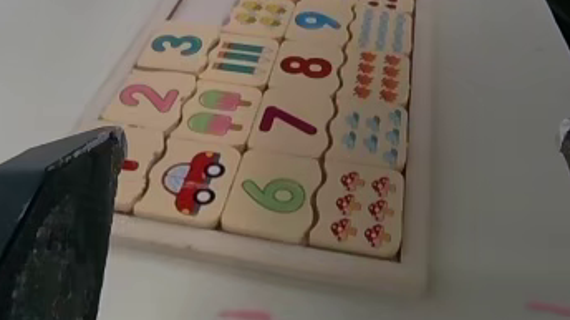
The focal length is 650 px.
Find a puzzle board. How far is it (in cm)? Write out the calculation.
Location: (270, 95)
Edges: (88, 105), (430, 134)
Apparent span = √((430 − 88)² + (134 − 105)²) = 343 px
Actual span ≈ 13.0 cm
Distance from the camera = focal length × actual span / apparent span = 650 × 13.0 / 343 = 24.6 cm
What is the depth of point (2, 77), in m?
0.262
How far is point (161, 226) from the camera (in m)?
0.202
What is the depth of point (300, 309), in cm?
18.2
